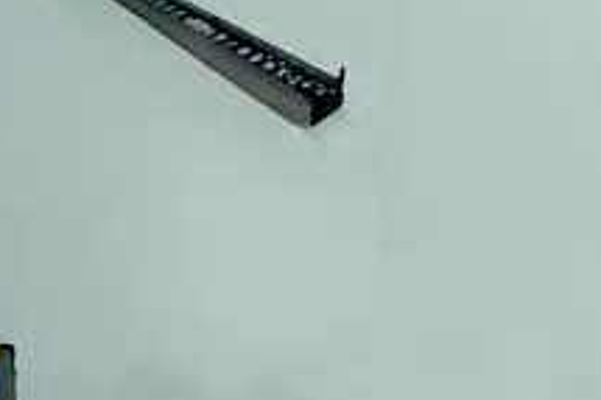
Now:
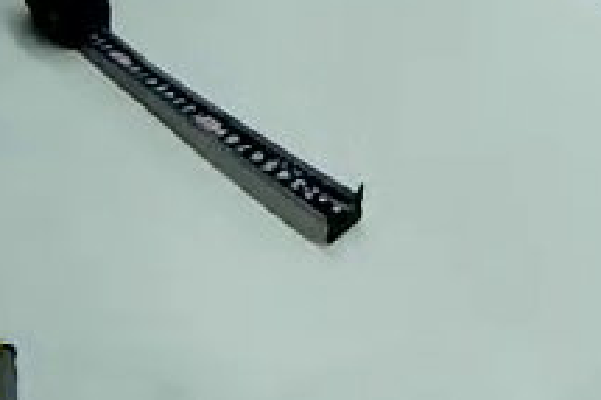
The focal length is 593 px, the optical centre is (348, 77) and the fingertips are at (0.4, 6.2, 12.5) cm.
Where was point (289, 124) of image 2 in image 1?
[274, 31]
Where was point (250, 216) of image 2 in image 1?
[236, 111]
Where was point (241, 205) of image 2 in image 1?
[228, 99]
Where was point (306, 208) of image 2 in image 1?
[290, 93]
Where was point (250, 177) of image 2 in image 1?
[236, 70]
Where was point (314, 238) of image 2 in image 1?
[297, 121]
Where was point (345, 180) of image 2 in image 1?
[327, 67]
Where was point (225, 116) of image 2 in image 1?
[213, 18]
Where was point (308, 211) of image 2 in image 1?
[292, 95]
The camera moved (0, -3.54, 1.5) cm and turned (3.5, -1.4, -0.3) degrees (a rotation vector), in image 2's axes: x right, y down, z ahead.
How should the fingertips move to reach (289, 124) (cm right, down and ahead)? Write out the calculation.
Same point in image 1: (274, 31)
Lens distortion: small
Without the rotation = (274, 31) rotated by (-3.5, 1.4, 0.3) degrees = (289, 67)
Disparity in y = 67 − 124 = -57 px
Pixels from centre = 67 − 77 = -10 px
Depth = (focal length × move down − pixels from centre × move ahead) ÷ disparity = (593 × (-3.54) − (-10) × 1.5) ÷ (-57) = (-2099.22 − (-15)) ÷ (-57) = -2084.22 ÷ (-57) = 36.6 cm
Right of the camera = (x − centre x) × depth ÷ focal length = (289 − 348) × 36.6 ÷ 593 = -3.6 cm
Down from the camera = (y − centre y) × depth ÷ focal length = (124 − 77) × 36.6 ÷ 593 = 2.9 cm
From the fingertips = (right, down, depth) − fingertips = (-3.6, 2.9, 36.6) − (0.4, 6.2, 12.5) = (-4.0, -3.3, 24.1) cm
Would the fingertips close on that exact spot? no
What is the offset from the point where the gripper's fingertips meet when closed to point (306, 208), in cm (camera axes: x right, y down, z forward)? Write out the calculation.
Same point in image 1: (290, 93)
Lens distortion: small
Without the rotation = (290, 93) rotated by (-3.5, 1.4, 0.3) degrees = (304, 129)
Disparity in y = 129 − 208 = -79 px
Pixels from centre = 129 − 77 = 52 px
Depth = (focal length × move down − pixels from centre × move ahead) ÷ disparity = (593 × (-3.54) − 52 × 1.5) ÷ (-79) = (-2099.22 − 78) ÷ (-79) = -2177.22 ÷ (-79) = 27.6 cm
Right of the camera = (x − centre x) × depth ÷ focal length = (306 − 348) × 27.6 ÷ 593 = -2.0 cm
Down from the camera = (y − centre y) × depth ÷ focal length = (208 − 77) × 27.6 ÷ 593 = 6.1 cm
From the fingertips = (right, down, depth) − fingertips = (-2.0, 6.1, 27.6) − (0.4, 6.2, 12.5) = (-2.4, -0.1, 15.1) cm
Would the fingertips close on that exact spot? no
